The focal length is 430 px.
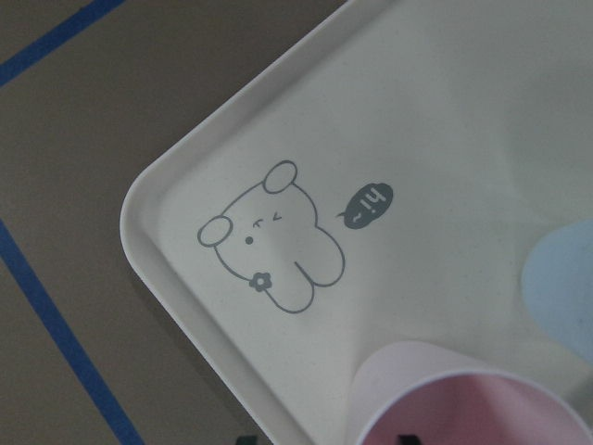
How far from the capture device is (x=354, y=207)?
0.687ft

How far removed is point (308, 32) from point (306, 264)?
11.5 cm

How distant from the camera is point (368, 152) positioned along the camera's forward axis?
0.211 meters

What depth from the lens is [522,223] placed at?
207 millimetres

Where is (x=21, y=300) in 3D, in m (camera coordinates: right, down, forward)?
(-0.136, 0.038, 0.213)

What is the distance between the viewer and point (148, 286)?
0.653ft

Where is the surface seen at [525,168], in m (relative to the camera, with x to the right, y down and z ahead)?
(0.111, -0.027, 0.208)

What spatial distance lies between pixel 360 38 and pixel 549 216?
12.6 centimetres

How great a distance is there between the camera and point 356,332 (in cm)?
20.7

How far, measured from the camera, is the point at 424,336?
0.206 meters

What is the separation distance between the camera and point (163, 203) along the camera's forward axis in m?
0.211

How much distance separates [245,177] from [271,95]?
0.137 ft

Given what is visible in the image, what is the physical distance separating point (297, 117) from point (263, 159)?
27mm

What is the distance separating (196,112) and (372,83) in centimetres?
8.8

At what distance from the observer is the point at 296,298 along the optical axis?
0.208 metres

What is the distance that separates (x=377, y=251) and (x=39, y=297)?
0.168m

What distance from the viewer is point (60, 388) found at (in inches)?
8.28

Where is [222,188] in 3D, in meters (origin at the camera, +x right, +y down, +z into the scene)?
(-0.036, -0.018, 0.212)
